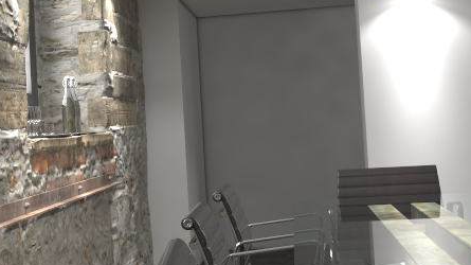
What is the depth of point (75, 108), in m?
4.853
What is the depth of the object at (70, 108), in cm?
479.7
